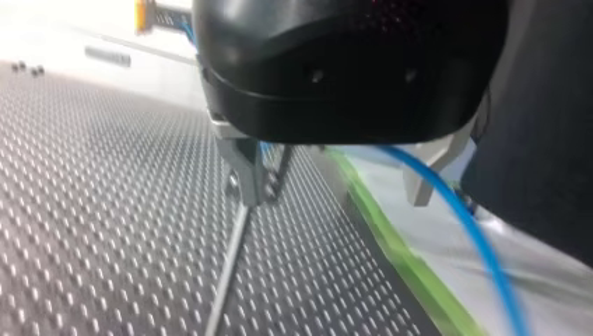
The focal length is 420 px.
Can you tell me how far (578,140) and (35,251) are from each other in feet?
2.585

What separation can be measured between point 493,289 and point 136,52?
1.114m

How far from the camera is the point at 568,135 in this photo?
738mm

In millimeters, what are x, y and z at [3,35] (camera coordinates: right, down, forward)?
(-787, -384, 1119)

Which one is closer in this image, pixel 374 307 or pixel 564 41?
pixel 374 307

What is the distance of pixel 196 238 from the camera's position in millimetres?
384

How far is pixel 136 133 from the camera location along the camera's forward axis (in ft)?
1.985

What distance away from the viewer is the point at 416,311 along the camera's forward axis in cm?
38.1

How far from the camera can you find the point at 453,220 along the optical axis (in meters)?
0.699

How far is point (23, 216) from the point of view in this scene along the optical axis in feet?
1.105

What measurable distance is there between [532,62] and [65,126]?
2.724 ft

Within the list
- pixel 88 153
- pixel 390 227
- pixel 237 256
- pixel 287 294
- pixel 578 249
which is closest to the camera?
pixel 237 256

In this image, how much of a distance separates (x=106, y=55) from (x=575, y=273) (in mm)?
1214

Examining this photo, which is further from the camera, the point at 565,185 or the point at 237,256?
the point at 565,185

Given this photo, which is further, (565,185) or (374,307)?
(565,185)

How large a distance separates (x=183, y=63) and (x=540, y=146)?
0.950m

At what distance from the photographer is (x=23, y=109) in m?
0.555

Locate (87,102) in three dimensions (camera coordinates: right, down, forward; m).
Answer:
(-0.334, -0.122, 0.667)

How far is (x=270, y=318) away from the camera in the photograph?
31.3 centimetres

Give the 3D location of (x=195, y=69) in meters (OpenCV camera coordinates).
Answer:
(-0.313, -0.330, 1.256)

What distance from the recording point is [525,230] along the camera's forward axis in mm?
773

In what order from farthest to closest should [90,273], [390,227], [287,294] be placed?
[390,227], [287,294], [90,273]

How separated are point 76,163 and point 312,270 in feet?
0.910
